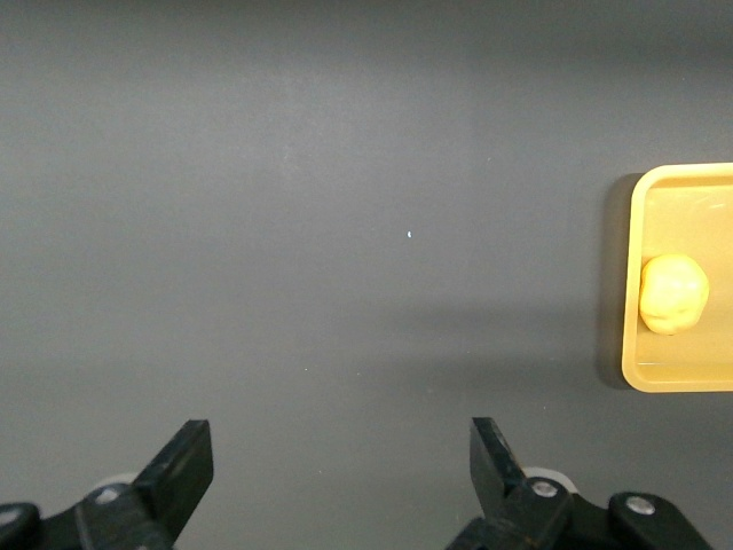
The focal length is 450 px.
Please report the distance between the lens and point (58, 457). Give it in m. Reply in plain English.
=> The z-distance from the camera to point (58, 457) is 0.60 metres.
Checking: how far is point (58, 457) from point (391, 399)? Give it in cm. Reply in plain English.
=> The distance separating point (58, 457) and point (391, 399) is roughly 46 centimetres.
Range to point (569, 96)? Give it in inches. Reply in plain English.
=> Point (569, 96) is at a depth of 20 inches.
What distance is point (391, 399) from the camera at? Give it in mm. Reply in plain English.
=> From the lens, point (391, 399) is about 565 millimetres away.
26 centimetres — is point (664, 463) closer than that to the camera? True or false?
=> False
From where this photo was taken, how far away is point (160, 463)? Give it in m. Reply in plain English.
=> Point (160, 463) has a depth from the camera of 0.12 metres.
